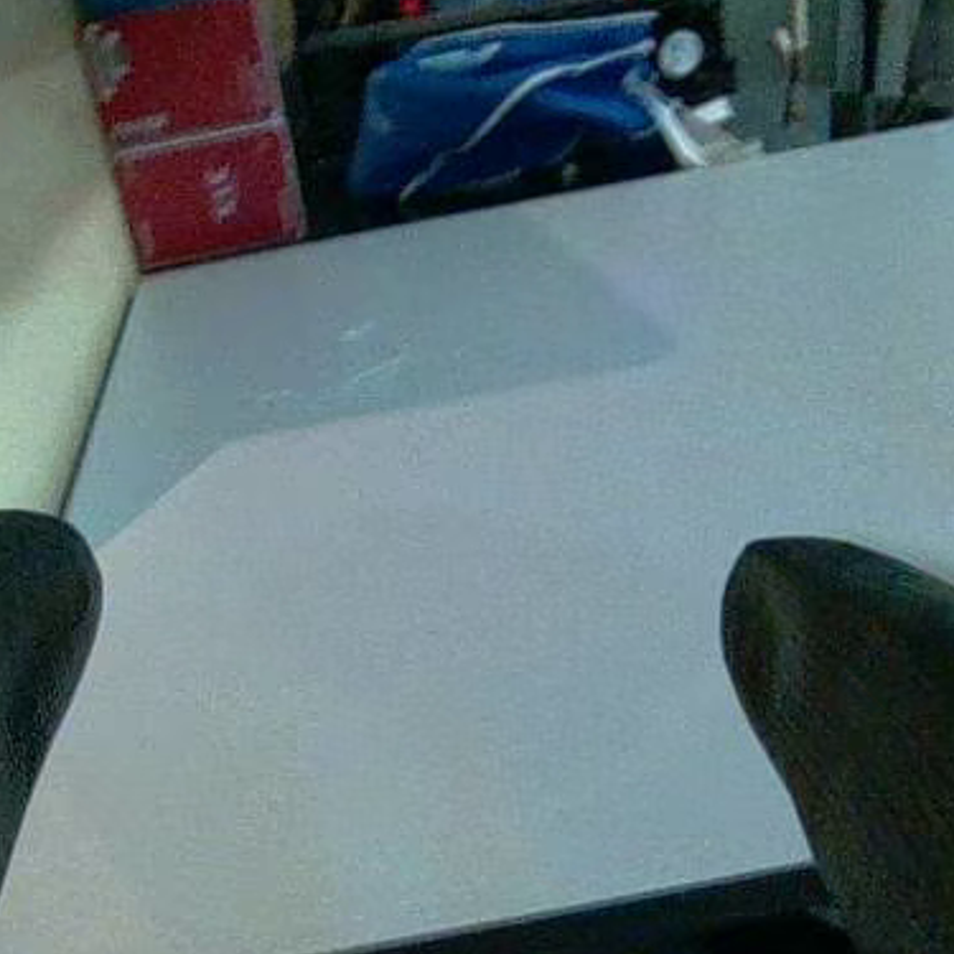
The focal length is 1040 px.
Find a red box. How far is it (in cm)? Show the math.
Position in the image: (212, 194)
Edge pixels: (129, 212), (295, 177)
Size in pixels = √((295 - 129)² + (212 - 177)²) = 170 px
Actual size ≈ 13.0 cm
Depth = focal length × actual size / size in pixels = 1040 × 13.0 / 170 = 79.5 cm
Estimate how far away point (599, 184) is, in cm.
88.6
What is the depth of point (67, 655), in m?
0.096
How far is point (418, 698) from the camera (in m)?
0.305
